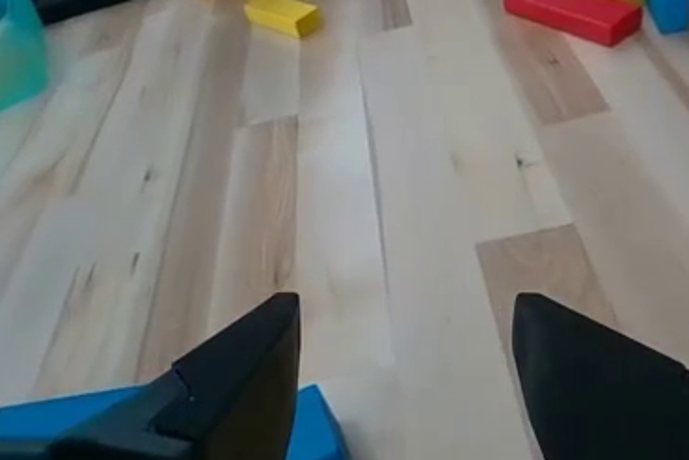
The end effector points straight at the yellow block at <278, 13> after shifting 73 mm left and 45 mm up.
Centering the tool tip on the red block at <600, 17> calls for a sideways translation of 137 mm right.
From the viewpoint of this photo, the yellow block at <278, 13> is 483 mm away.
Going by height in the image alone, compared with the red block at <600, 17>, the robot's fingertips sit lower.
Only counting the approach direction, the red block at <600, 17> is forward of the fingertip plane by 285 mm.
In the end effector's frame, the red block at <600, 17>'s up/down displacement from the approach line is 46 mm up.
